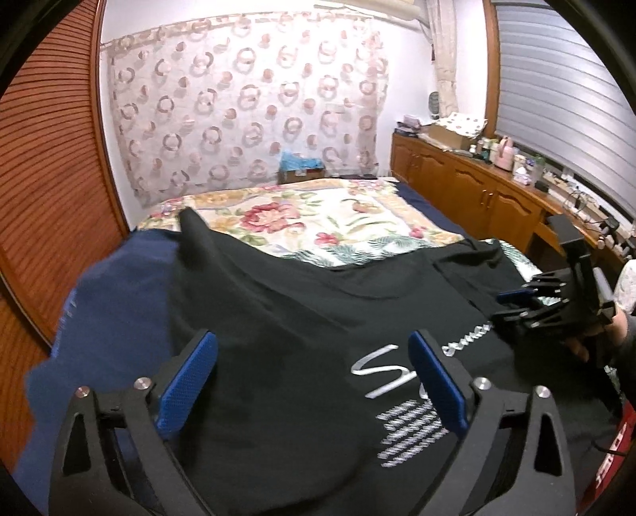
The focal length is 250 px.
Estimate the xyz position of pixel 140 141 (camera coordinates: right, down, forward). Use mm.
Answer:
(-1312, -963, 1354)

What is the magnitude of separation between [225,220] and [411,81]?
6.693 ft

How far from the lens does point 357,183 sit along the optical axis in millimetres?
1355

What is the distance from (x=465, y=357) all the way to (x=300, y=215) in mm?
905

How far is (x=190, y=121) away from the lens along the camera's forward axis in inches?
56.00

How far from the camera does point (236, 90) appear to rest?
1395 millimetres

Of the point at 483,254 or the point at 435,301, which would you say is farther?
the point at 483,254

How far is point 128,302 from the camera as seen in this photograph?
0.141 metres

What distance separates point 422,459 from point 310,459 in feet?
0.315

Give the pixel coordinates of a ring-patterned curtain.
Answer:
(247, 107)

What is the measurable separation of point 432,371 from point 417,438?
0.127 meters

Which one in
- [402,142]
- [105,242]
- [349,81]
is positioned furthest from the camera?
[402,142]

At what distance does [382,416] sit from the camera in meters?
0.163

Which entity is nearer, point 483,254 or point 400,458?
point 400,458

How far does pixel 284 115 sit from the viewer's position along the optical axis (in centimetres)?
162.8

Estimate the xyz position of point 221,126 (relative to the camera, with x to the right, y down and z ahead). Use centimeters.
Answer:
(-67.7, -106.3, 153.2)

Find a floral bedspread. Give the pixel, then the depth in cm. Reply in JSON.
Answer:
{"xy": [302, 222], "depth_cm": 98.0}

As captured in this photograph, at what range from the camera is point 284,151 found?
181.5cm

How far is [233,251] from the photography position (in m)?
0.224
